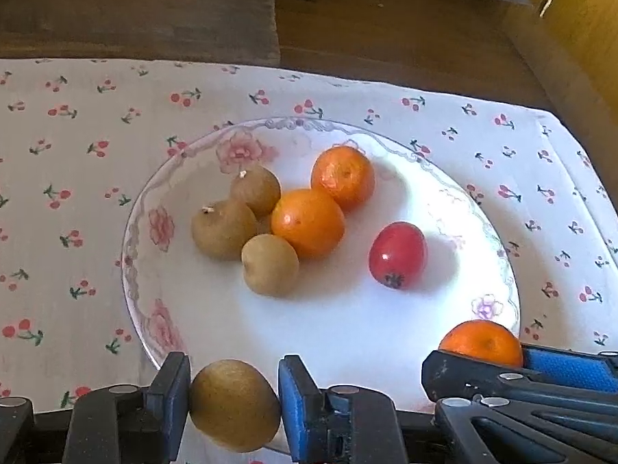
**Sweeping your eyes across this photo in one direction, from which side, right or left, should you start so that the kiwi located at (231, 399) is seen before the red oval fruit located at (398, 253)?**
left

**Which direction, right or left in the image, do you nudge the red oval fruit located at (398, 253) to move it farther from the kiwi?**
right

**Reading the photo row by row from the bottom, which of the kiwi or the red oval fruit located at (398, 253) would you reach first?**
the kiwi

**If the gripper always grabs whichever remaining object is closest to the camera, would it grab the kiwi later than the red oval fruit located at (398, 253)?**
no

